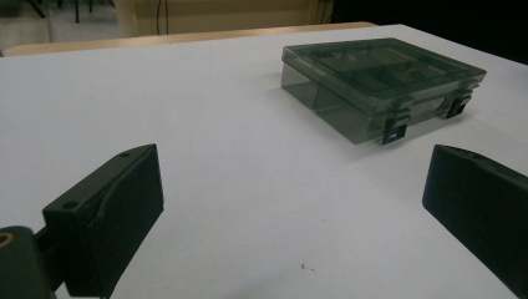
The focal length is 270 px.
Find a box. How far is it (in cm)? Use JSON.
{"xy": [385, 96], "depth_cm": 22.7}
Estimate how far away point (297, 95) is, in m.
0.297
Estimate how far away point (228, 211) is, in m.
0.173
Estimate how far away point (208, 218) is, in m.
0.166
